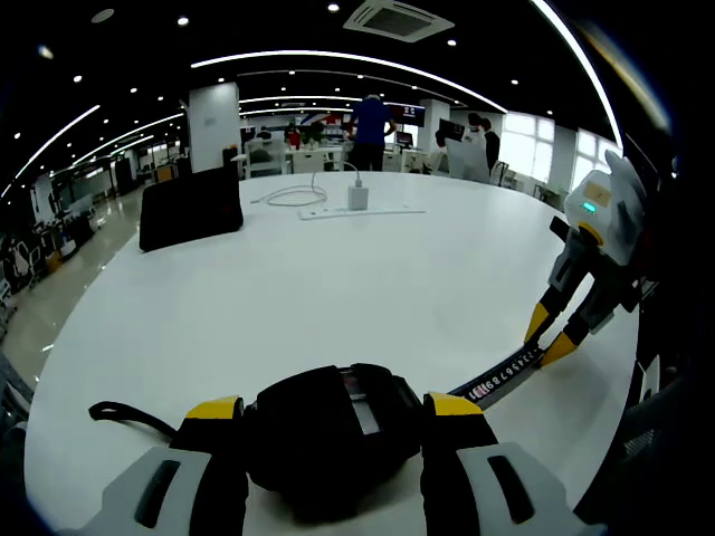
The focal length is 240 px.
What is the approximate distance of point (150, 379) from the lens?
0.495 feet

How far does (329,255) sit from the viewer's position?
13.21 inches

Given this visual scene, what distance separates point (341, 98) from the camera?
4.808 m

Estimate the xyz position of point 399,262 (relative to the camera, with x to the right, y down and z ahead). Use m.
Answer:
(0.077, -0.029, 0.324)

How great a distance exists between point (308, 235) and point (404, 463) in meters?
0.354

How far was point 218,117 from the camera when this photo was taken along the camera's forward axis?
3.717m

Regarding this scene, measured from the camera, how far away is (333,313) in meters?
0.238

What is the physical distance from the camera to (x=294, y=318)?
0.751ft

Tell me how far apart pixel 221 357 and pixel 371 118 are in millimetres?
3135

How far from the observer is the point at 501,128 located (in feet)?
12.868

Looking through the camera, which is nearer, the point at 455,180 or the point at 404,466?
the point at 404,466

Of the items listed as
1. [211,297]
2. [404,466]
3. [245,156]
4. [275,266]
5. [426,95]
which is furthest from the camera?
[426,95]

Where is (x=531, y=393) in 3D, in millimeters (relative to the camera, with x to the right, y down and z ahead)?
(170, 99, 148)

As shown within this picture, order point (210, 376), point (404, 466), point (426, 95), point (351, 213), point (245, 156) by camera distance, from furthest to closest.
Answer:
1. point (426, 95)
2. point (245, 156)
3. point (351, 213)
4. point (210, 376)
5. point (404, 466)

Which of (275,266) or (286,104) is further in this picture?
(286,104)

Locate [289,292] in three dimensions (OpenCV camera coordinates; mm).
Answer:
(-61, 9, 263)

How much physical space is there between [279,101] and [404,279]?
6.776 meters

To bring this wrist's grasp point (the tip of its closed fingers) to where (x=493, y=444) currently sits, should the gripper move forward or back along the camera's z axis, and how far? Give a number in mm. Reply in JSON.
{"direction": "back", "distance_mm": 60}

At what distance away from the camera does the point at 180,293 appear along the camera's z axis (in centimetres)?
25.5

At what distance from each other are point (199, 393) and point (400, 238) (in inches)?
14.26

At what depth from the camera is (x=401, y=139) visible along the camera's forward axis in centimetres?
332.5

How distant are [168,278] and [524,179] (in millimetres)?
5630

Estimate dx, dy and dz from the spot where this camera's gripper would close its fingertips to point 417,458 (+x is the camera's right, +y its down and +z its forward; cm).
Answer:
(4.5, 5.7, 0.5)

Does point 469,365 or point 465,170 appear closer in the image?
point 469,365

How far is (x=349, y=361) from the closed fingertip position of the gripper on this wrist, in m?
0.074

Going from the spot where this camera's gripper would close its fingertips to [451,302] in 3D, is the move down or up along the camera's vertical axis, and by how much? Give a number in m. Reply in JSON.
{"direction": "up", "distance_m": 0.038}

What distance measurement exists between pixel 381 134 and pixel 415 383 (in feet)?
10.296
